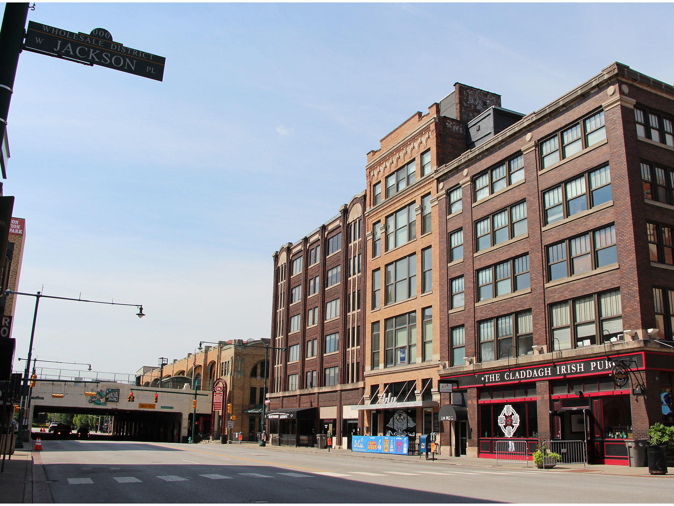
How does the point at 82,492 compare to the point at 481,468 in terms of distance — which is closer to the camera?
the point at 82,492

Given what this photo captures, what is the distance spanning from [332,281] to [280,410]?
13191 mm

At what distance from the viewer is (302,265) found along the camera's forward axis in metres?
62.2

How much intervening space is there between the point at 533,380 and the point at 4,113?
2843 cm

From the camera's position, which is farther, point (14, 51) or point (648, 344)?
point (648, 344)

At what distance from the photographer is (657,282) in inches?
1070

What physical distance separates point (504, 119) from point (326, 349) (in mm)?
25882

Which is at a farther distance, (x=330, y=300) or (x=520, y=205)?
(x=330, y=300)

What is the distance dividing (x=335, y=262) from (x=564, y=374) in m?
29.0

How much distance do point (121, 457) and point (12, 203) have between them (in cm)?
2514

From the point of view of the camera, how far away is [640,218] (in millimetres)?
27430

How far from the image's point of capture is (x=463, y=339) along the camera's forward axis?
1468 inches

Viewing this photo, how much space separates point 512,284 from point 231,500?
2436 cm

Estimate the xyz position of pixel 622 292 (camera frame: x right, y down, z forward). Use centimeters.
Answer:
(1240, 169, 2696)

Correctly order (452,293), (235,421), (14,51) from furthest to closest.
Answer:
(235,421) > (452,293) > (14,51)

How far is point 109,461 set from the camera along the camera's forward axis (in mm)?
26309

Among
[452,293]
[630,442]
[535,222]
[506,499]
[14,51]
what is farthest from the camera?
[452,293]

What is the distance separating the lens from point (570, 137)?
3158 cm

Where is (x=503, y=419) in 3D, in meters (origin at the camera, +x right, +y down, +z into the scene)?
(8.88, 8.86, 33.11)

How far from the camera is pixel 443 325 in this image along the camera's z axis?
3866 cm

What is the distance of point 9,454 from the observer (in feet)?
71.1

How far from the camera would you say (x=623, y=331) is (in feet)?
87.9

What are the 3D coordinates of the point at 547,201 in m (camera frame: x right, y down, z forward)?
(10.95, -2.67, 32.37)
